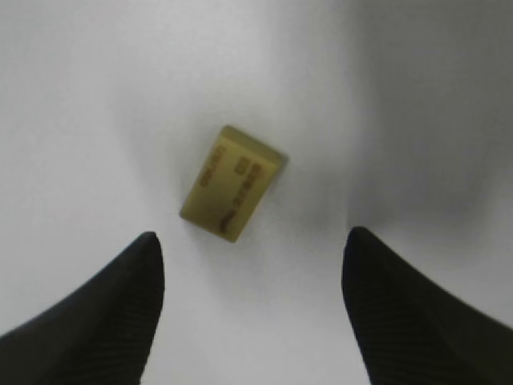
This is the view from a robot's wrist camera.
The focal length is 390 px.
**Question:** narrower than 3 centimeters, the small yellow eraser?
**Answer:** yes

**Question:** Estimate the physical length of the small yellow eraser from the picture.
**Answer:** roughly 3.3 centimeters

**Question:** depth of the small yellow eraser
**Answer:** roughly 11.8 centimeters

